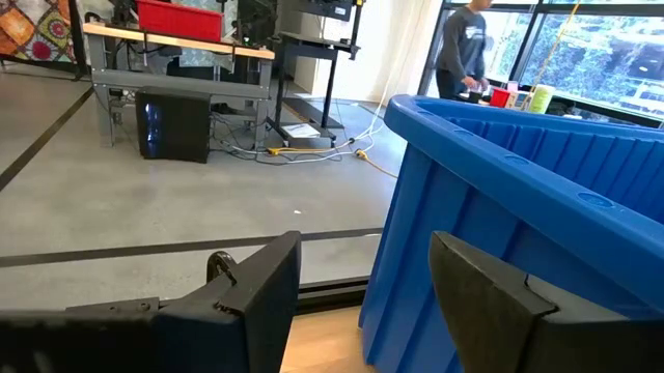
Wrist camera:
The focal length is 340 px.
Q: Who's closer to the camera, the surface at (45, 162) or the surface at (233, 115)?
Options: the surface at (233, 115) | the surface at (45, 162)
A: the surface at (45, 162)
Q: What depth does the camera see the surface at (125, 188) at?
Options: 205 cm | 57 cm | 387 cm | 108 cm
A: 205 cm
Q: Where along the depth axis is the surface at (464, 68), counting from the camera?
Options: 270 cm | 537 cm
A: 270 cm
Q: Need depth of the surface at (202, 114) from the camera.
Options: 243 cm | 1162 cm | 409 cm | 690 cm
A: 243 cm
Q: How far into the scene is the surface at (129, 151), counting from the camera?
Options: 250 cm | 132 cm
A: 250 cm
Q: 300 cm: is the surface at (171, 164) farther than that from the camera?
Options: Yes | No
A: No
